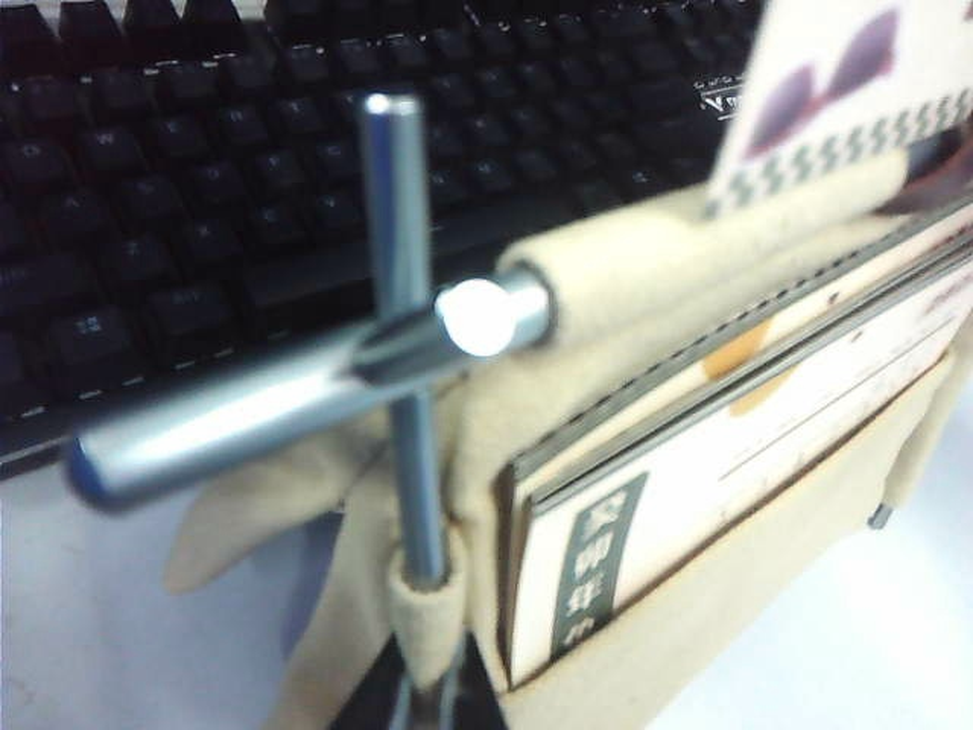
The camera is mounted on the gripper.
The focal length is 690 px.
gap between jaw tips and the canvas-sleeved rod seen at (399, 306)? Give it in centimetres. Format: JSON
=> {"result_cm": 5.1}
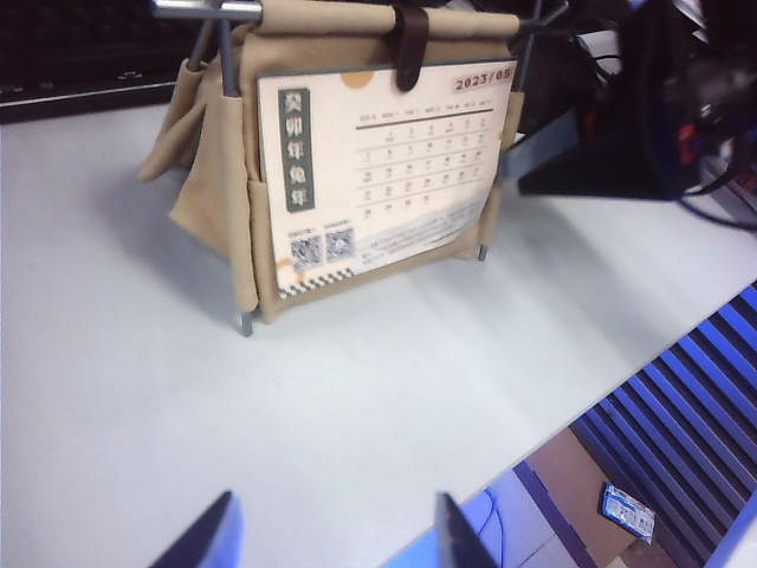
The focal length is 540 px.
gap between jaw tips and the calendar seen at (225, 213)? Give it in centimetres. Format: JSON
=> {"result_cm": 18.7}
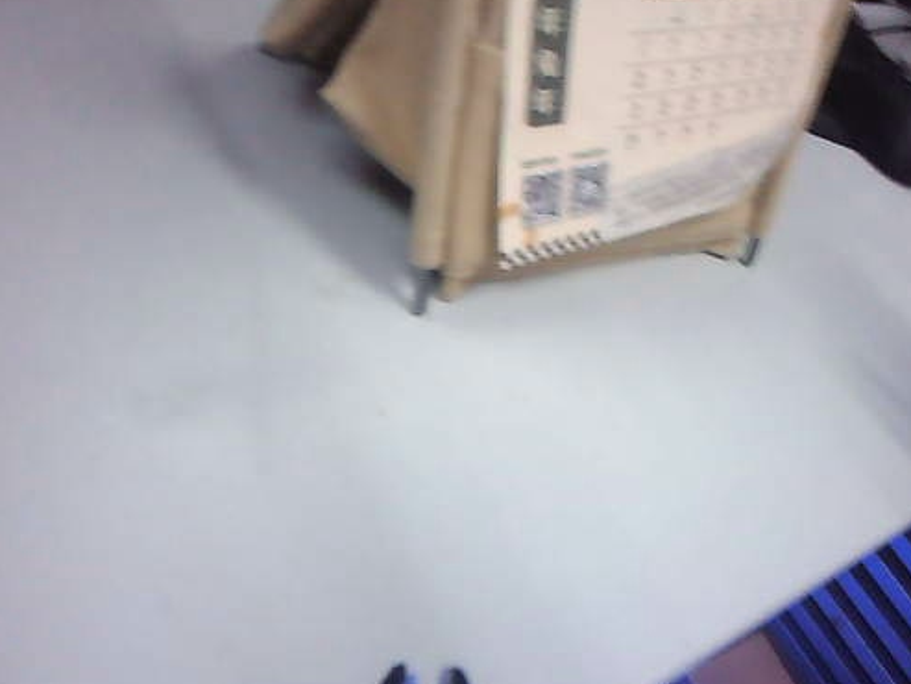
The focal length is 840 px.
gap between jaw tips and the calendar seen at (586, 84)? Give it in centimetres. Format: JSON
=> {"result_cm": 20.6}
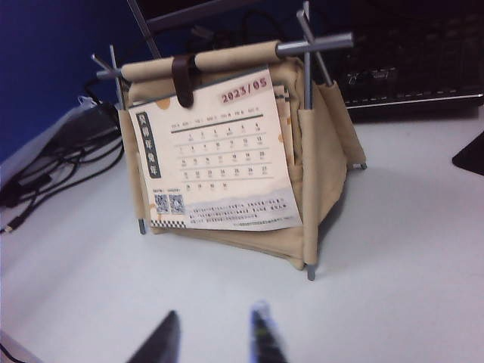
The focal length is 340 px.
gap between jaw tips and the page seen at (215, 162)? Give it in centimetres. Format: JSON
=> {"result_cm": 17.8}
